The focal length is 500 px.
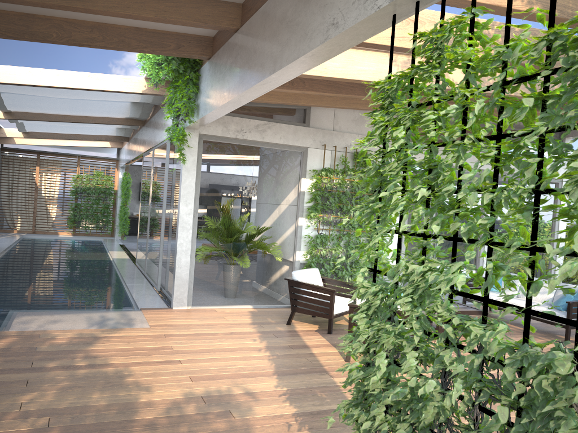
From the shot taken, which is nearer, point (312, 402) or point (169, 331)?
point (312, 402)

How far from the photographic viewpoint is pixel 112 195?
1968 cm

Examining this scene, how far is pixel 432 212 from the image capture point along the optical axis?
7.47 feet

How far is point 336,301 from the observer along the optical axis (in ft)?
22.6

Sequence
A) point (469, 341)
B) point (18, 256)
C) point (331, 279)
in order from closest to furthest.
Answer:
point (469, 341) → point (331, 279) → point (18, 256)

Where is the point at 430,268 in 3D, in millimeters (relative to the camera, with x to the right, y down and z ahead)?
(631, 233, 2235)

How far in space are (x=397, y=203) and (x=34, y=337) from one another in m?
4.75

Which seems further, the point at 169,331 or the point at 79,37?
the point at 169,331

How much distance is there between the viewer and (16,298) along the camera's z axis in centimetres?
782

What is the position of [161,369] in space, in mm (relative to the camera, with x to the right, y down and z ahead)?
(-1217, 1466, 4787)

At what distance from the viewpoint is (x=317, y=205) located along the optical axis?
26.9 ft

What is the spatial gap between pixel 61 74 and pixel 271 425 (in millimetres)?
6630

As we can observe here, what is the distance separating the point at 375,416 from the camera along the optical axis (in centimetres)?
262

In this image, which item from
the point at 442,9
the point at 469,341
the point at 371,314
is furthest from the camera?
the point at 371,314

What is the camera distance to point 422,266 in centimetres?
222

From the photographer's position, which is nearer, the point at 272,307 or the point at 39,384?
the point at 39,384

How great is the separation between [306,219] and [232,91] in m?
3.52

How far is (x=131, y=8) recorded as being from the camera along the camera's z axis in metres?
4.68

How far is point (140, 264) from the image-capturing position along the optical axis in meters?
11.4

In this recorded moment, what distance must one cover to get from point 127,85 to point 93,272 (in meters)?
4.60

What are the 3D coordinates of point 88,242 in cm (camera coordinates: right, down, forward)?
(-711, 91, 1773)

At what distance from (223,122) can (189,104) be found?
1.09m

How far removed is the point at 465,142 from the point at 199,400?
3.10 metres
